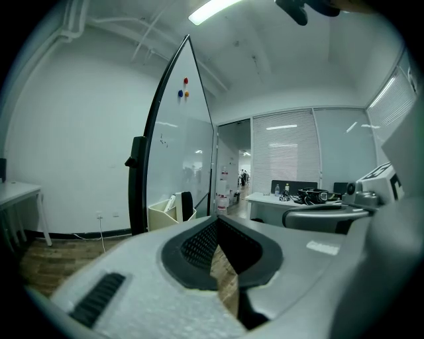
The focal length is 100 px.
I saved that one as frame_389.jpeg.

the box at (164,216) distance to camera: 201 mm.
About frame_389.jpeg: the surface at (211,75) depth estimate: 1969 mm.
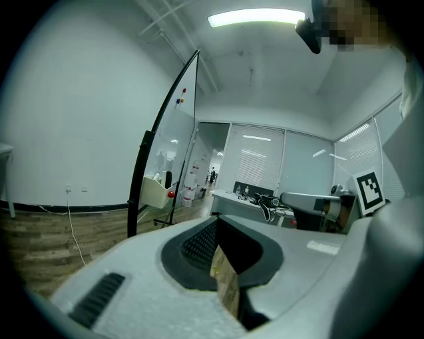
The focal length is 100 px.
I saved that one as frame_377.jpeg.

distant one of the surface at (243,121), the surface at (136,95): The surface at (243,121).
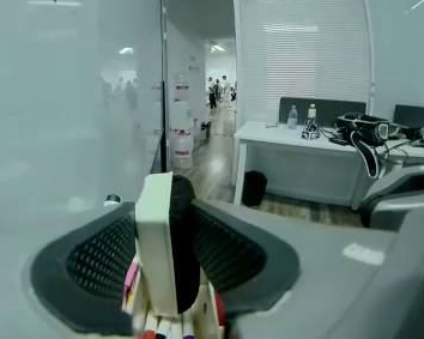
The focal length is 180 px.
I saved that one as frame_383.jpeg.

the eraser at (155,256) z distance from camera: 105 mm.
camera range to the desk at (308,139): 1253 mm.
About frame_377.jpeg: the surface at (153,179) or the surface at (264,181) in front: The surface at (153,179).
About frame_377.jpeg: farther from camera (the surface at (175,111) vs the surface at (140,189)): The surface at (175,111).
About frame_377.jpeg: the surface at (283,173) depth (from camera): 1760 mm.
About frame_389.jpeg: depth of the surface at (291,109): 1479 mm.
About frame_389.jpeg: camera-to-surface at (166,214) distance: 202 mm.
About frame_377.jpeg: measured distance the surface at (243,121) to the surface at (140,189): 2447 mm.
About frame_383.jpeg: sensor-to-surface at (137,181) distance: 351 mm.
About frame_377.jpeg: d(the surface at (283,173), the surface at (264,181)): 419 mm.
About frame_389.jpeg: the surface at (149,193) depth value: 222 mm.
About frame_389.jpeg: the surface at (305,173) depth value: 1344 mm.
